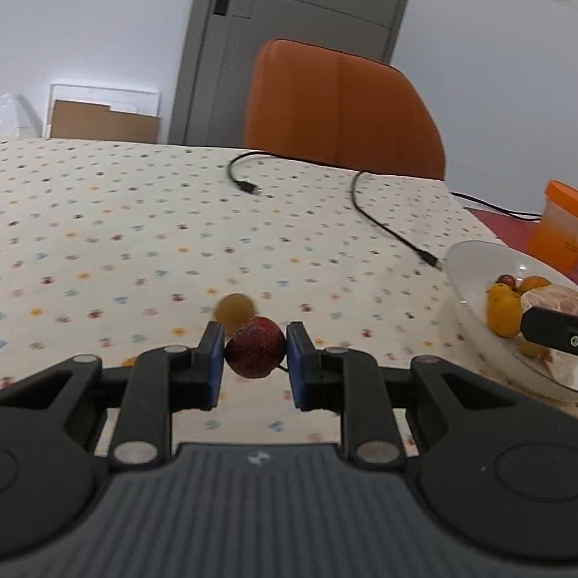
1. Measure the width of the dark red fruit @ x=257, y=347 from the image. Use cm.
2.2 centimetres
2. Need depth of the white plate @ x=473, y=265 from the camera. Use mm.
349 millimetres
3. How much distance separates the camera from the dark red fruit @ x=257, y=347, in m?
0.137 metres
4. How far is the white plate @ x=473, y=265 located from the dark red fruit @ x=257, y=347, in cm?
29.2 centimetres
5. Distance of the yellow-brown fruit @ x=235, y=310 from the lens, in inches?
9.6 inches
